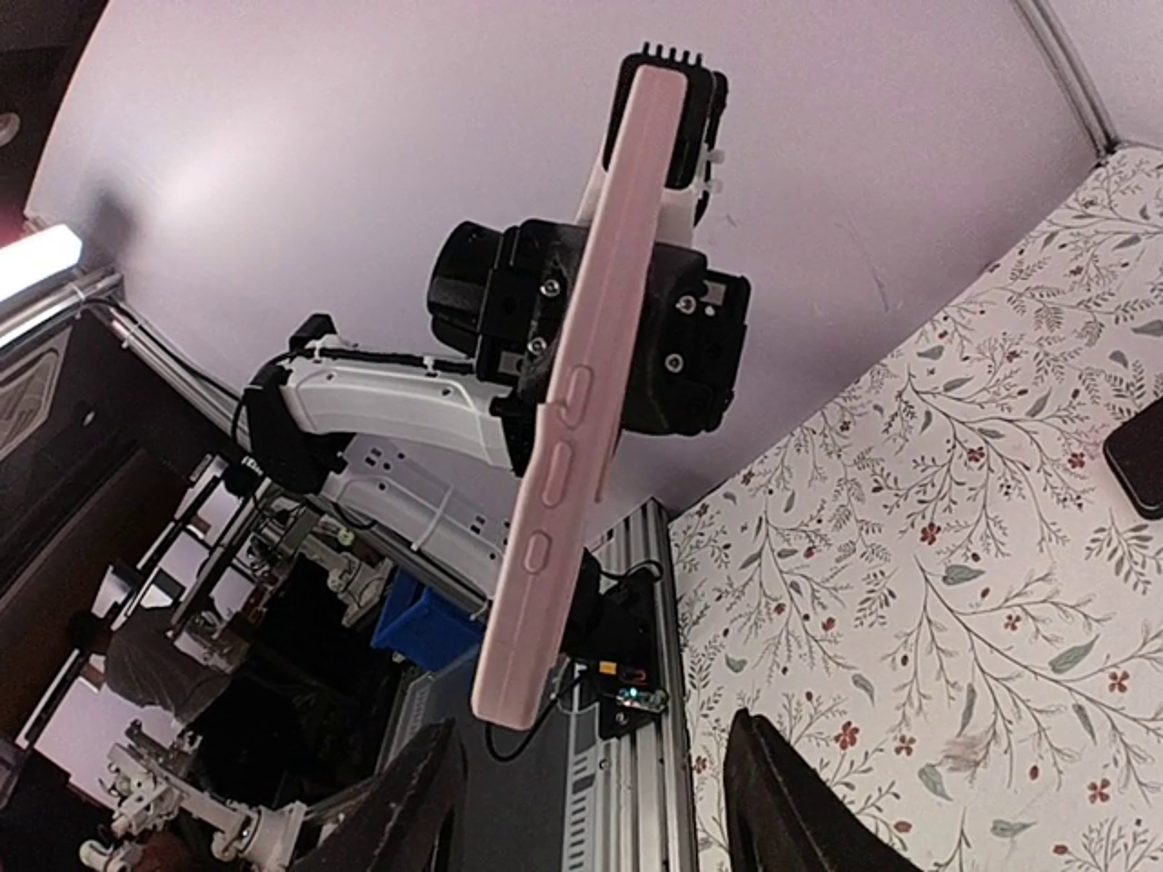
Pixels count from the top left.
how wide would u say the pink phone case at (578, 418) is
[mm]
about 13 millimeters

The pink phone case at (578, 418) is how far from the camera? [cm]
about 10.9 centimeters

